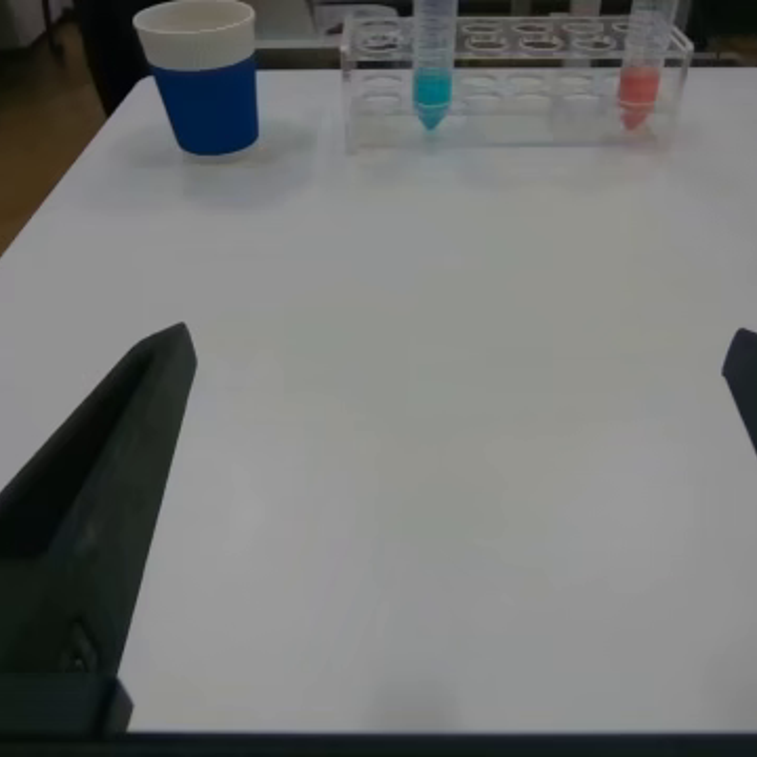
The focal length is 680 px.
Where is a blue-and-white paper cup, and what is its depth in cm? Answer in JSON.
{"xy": [219, 87], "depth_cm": 44.4}
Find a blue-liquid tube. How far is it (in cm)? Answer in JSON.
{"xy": [434, 95], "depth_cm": 47.5}
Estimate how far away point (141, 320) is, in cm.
35.4
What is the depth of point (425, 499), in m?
0.273
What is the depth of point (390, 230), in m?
0.418
